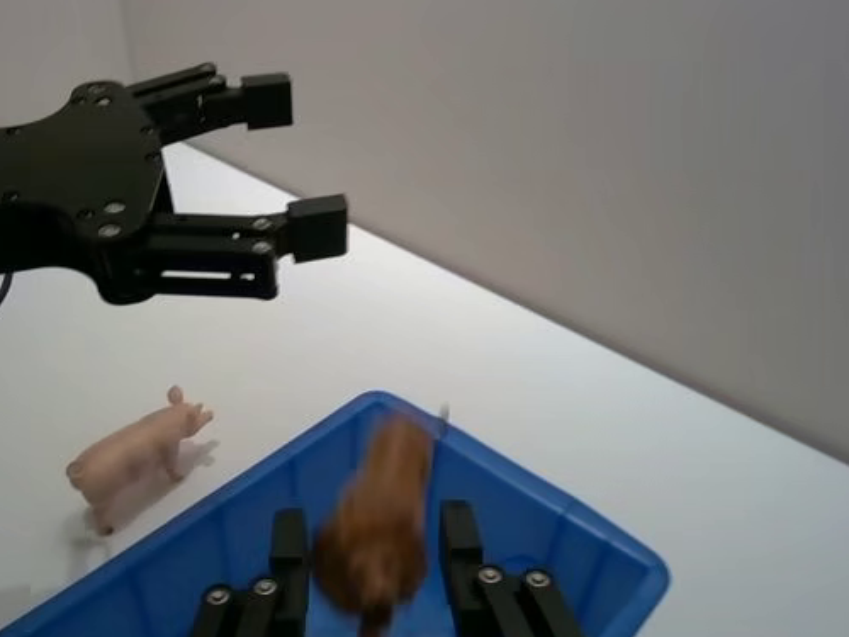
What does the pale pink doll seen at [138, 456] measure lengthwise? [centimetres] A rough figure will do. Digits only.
9
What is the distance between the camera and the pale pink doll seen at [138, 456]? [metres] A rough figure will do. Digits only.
0.38
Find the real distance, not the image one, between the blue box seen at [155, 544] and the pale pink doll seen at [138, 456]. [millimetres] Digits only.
96
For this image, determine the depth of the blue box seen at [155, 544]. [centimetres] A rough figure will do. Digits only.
29
